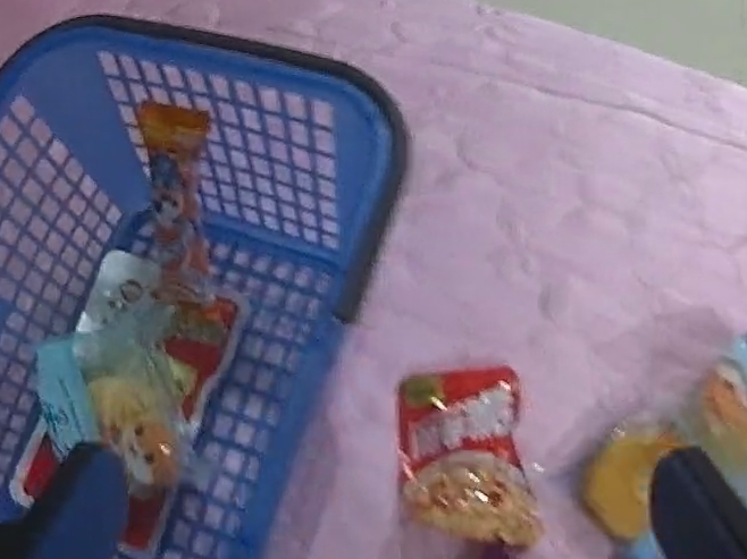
If the camera pans steadily, which direction, left or right, makes the cartoon-printed pack drop out of view soonest?
(A) right
(B) left
A
Suppose something hits the red packet @ (464, 454) on the side opposite the cartoon-printed pack. Does the red packet @ (464, 454) move right or left in the image?
(A) left
(B) right
A
